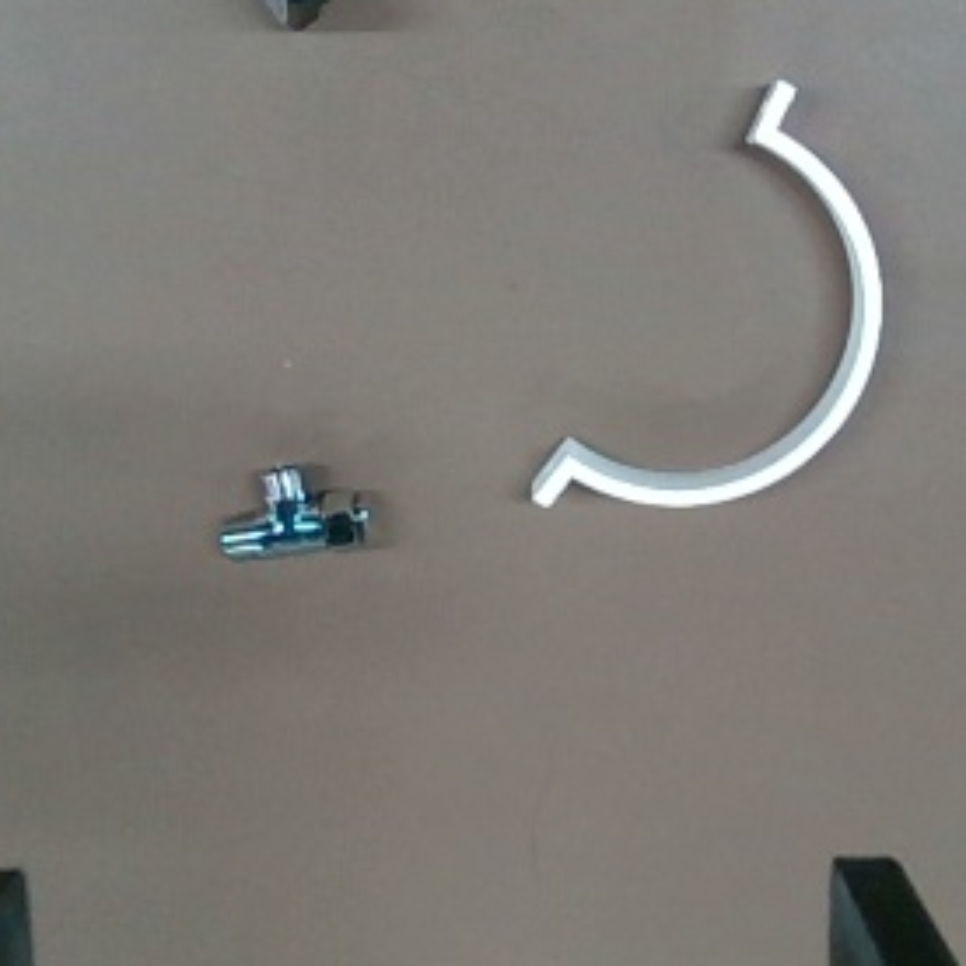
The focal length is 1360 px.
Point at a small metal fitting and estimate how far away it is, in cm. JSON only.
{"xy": [295, 523], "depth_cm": 56.1}
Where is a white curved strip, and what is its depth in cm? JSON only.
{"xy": [575, 463], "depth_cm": 55.5}
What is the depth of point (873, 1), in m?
0.536
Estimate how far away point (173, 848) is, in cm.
60.6
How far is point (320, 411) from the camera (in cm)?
57.0
